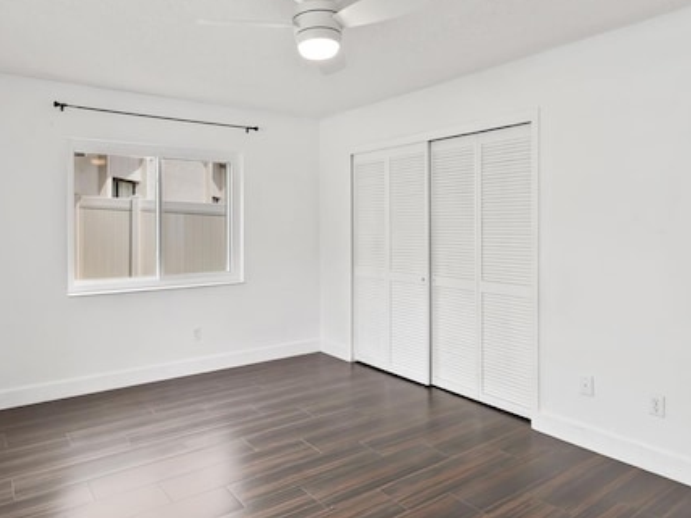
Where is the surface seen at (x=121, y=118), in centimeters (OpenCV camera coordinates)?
(-183, -115, 415)

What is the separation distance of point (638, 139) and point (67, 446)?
376 centimetres

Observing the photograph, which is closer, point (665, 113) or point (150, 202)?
point (665, 113)

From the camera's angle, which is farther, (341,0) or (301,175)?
(301,175)

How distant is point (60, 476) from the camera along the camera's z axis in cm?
269

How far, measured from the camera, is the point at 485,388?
13.3 ft

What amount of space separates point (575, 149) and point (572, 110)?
24 centimetres

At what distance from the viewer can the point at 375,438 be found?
133 inches

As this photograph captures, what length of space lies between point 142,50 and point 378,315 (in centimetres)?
297

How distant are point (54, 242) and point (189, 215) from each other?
3.91ft

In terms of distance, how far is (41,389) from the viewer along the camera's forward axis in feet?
12.4

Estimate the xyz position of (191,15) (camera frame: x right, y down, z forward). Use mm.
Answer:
(-825, -1299, 2741)

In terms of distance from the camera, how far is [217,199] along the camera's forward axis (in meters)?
4.86

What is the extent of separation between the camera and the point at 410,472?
9.62 feet

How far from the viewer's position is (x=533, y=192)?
3.62m

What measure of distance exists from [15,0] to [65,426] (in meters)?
2.57

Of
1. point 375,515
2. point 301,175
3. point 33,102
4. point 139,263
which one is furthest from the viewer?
point 301,175

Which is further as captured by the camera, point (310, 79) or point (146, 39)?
point (310, 79)

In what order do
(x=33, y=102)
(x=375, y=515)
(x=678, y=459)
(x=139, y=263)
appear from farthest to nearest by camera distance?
1. (x=139, y=263)
2. (x=33, y=102)
3. (x=678, y=459)
4. (x=375, y=515)

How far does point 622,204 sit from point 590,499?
1603mm

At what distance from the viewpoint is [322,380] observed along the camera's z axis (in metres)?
4.56

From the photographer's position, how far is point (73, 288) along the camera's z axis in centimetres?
396

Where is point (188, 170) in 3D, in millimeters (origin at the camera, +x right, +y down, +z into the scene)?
(-1426, -801, 4648)
